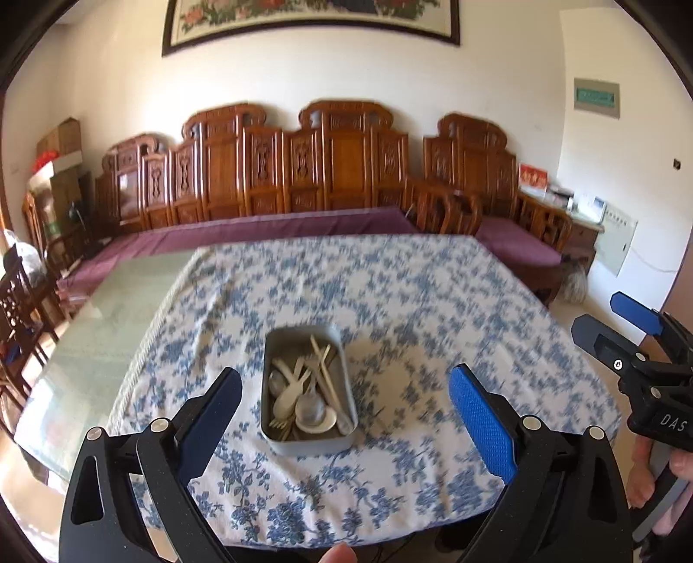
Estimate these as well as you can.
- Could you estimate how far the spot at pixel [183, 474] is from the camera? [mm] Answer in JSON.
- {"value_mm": 57}
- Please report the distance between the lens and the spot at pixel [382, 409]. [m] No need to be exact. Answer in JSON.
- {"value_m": 0.38}
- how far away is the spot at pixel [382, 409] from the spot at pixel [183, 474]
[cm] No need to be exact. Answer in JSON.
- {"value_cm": 36}
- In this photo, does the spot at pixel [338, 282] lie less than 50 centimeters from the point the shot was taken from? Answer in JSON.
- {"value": false}
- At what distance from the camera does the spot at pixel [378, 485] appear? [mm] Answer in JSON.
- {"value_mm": 276}
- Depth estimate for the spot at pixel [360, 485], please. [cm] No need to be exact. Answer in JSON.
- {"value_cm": 28}
